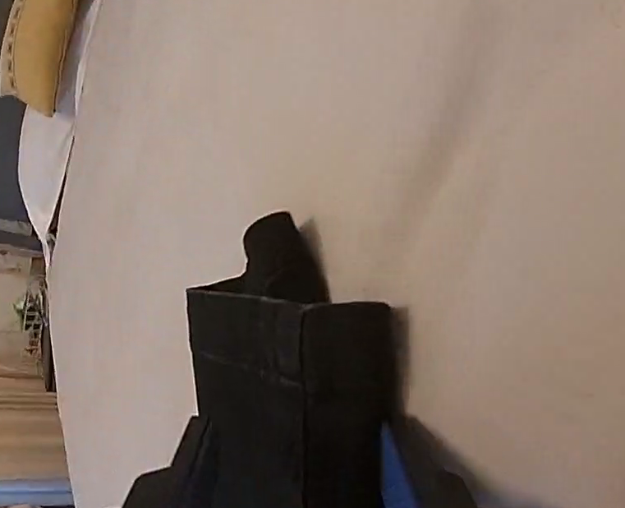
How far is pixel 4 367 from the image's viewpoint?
5.643 feet

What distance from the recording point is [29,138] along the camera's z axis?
1.23 m

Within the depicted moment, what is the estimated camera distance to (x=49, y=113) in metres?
1.07

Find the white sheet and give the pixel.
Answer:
(580, 57)

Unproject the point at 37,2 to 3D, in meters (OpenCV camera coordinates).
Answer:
(-0.652, -0.628, 0.981)

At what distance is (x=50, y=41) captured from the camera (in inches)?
39.76

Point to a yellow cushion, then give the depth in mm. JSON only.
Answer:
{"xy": [42, 37], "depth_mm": 1003}

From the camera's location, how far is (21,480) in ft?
4.42

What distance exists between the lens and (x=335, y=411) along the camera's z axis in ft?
0.41

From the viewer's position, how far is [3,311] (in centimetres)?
177.8

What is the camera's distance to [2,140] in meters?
1.38
